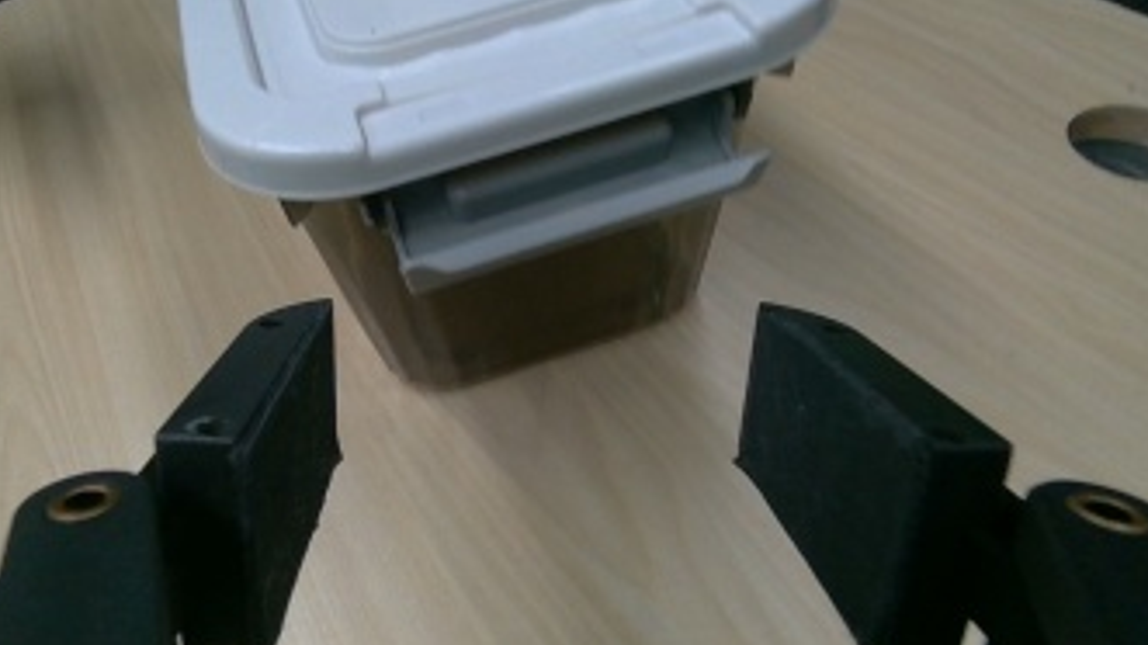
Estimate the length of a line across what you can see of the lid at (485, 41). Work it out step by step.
Physical size ≈ 15.7 cm
Endpoints: (185, 41), (806, 41)
Size in pixels = 806 - 185 = 621 px
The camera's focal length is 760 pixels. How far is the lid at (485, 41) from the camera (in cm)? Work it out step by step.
Distance = focal length × physical size / size in pixels = 760 × 15.7 / 621 = 19.2 cm
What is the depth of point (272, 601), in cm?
7.5
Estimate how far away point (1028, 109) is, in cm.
33.1
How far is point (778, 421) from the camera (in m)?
0.092
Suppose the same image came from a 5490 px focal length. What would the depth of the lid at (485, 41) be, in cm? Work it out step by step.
Distance = focal length × physical size / size in pixels = 5490 × 15.7 / 621 = 138.8 cm
